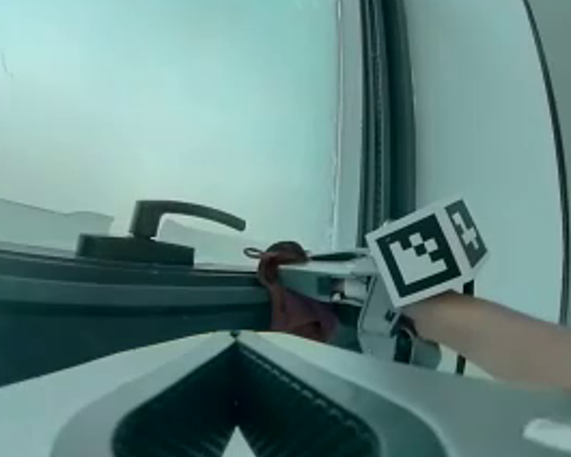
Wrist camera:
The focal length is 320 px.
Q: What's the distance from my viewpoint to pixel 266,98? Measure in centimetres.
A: about 45.4 centimetres
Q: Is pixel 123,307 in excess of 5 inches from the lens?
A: yes
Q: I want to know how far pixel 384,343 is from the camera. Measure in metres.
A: about 0.296 metres
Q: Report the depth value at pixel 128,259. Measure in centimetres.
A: about 26.9 centimetres
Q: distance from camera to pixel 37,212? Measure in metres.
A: about 0.235 metres
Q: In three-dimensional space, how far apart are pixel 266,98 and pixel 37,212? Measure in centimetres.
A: about 34.3 centimetres
